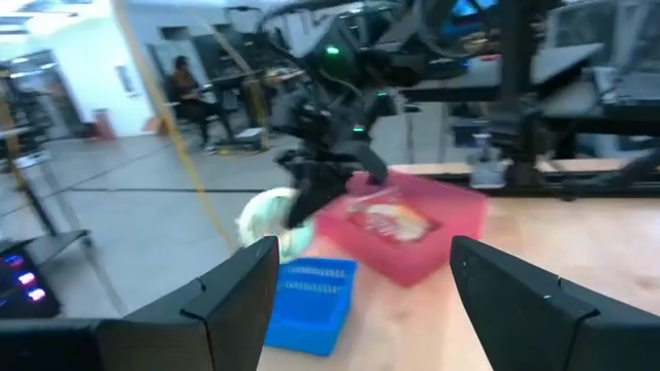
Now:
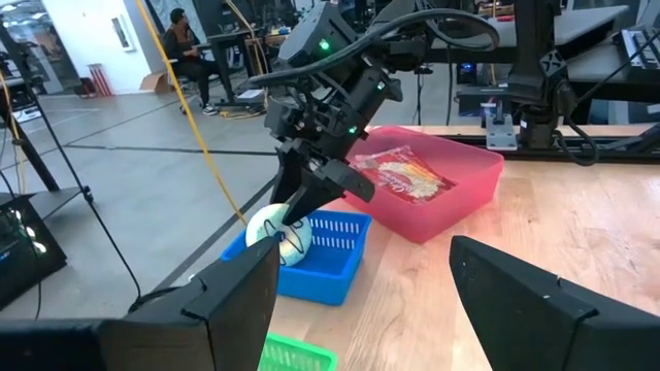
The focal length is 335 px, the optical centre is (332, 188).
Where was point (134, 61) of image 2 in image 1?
[137, 105]
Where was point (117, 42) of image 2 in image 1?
[121, 88]
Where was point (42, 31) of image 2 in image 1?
[51, 80]
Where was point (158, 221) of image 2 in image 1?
[157, 262]
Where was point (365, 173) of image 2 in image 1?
[353, 217]
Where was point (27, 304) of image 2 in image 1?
hidden
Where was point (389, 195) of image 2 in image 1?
[376, 238]
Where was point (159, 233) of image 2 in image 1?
[157, 275]
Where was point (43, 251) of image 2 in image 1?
[39, 299]
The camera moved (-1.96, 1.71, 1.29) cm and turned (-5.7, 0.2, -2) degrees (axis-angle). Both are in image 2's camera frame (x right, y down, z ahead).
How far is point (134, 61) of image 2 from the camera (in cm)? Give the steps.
Same point in image 1: (137, 105)
Lens distortion: small
With the camera's turn undone = (137, 105) rotated by (5.7, -0.2, 2) degrees = (133, 61)
Parallax in x = 133 − 134 = -1 px, too small to triangulate
Depth ≈ 576.6 cm
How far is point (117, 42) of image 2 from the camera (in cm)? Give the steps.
Same point in image 1: (121, 88)
Lens distortion: small
With the camera's turn undone = (121, 88) rotated by (5.7, -0.2, 2) degrees = (116, 42)
Parallax in x = 116 − 117 = -1 px, too small to triangulate
Depth ≈ 562.1 cm
